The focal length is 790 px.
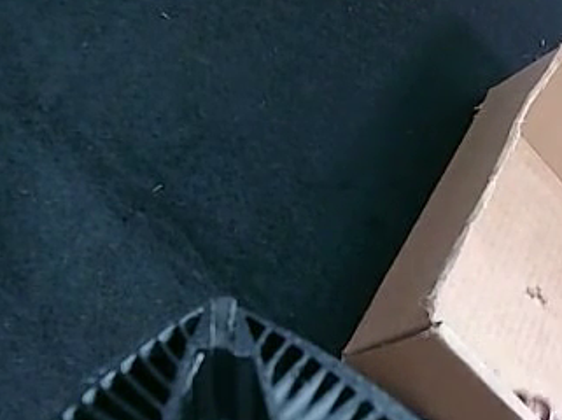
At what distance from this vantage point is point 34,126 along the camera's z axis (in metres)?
0.26

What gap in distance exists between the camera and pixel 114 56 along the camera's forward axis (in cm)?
29.0

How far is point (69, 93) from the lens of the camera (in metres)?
0.27

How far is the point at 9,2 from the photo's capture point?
276 mm

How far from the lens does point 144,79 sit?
29.3 cm

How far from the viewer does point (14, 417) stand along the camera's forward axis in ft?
0.74

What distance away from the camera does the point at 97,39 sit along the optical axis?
0.29 m

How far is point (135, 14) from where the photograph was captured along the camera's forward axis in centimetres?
30.3

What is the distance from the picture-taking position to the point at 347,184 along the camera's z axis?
12.93 inches
